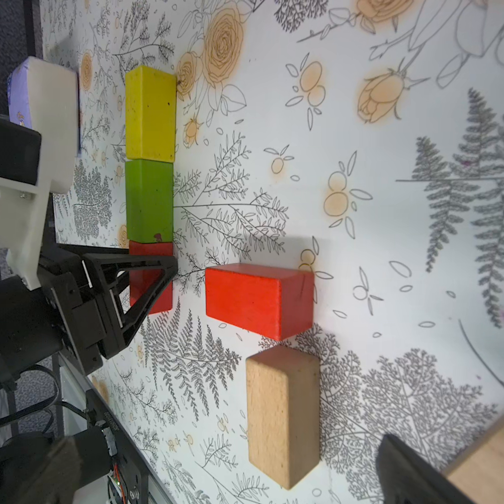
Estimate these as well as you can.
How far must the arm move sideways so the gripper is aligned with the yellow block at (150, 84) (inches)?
2.2 inches left, approximately.
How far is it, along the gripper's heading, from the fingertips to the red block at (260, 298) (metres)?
About 0.073 metres.
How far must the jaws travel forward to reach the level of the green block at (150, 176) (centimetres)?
Estimated 18.8 centimetres.
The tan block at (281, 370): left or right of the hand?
That's right.
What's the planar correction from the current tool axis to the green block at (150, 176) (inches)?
It's 2.3 inches left and 1.8 inches up in the gripper's frame.
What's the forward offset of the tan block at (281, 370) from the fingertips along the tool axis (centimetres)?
The tan block at (281, 370): 5.5 centimetres.
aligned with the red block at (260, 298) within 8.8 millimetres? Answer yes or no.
No
